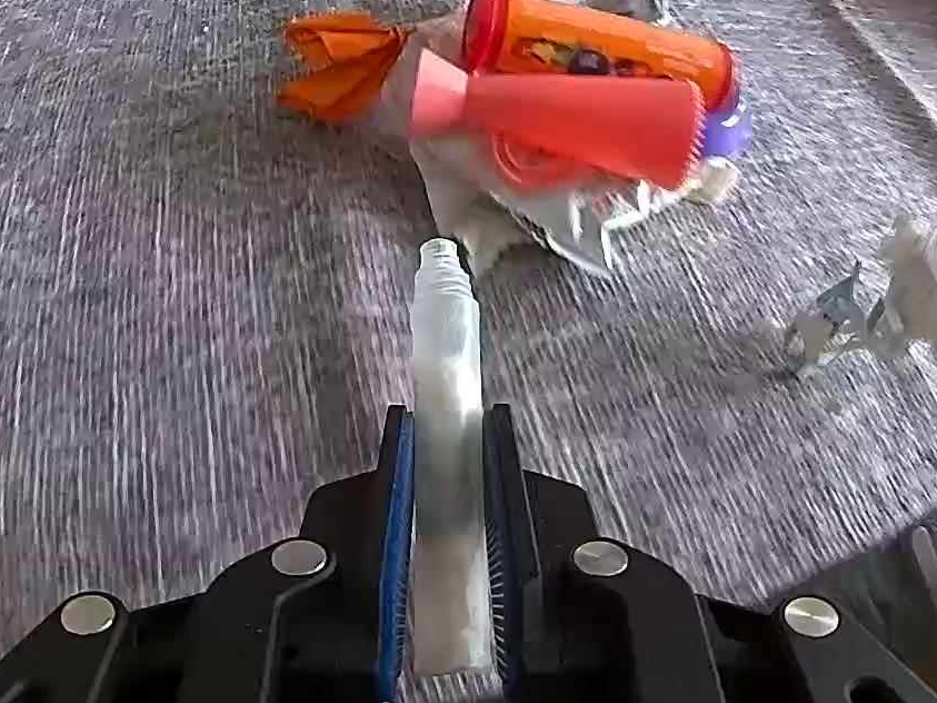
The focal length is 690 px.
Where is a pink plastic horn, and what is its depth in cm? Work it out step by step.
Position in the image: (614, 122)
Edge pixels: (412, 104), (700, 137)
Apparent span = √((700 - 412)² + (137 - 104)²) = 290 px
Real span ≈ 8.9 cm
Distance = focal length × real span / apparent span = 690 × 8.9 / 290 = 21.2 cm
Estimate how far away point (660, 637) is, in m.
0.063
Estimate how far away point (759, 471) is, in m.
0.181
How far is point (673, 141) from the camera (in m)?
0.200
